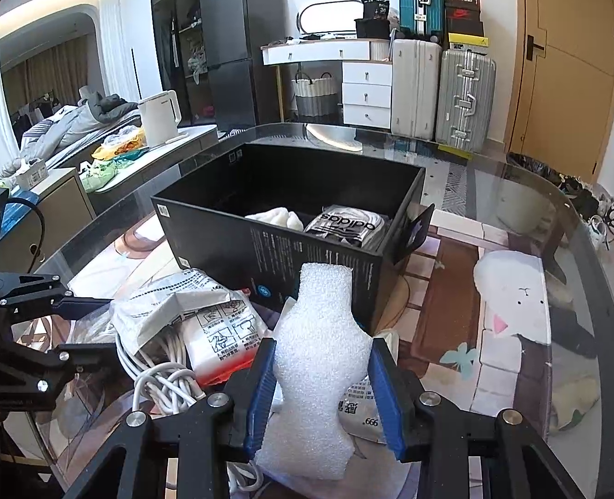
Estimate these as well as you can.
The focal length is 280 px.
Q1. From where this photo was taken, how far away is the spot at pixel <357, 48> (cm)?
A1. 148.4

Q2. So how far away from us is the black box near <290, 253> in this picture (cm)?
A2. 14.6

